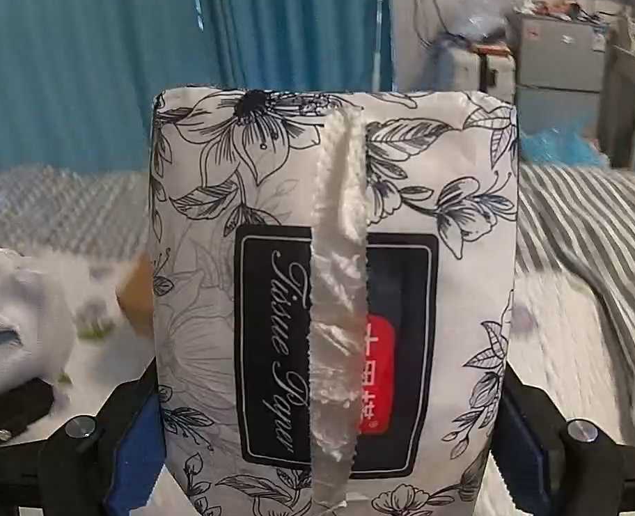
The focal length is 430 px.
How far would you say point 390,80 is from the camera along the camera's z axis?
1.936 meters

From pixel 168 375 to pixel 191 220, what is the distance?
0.036 meters

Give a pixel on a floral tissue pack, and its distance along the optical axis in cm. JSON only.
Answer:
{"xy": [333, 317], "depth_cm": 8.2}

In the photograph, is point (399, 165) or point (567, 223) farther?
point (567, 223)

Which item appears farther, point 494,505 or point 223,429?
point 494,505

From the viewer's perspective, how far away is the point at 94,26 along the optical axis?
3.716 ft

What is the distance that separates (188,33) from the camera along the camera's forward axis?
5.681 ft

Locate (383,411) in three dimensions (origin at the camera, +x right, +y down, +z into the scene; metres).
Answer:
(0.013, 0.032, 0.084)

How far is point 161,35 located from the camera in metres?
1.515

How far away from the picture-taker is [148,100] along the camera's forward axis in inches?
59.38

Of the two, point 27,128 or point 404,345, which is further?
point 27,128

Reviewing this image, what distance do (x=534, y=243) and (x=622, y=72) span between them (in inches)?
67.49

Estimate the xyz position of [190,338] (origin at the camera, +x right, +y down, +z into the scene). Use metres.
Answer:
(-0.027, 0.017, 0.088)

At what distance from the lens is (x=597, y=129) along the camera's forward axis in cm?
162.2

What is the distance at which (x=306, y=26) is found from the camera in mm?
1896

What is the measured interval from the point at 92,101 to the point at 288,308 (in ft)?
4.763

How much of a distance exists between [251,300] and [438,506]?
2.64 inches

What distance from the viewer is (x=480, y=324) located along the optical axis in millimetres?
82
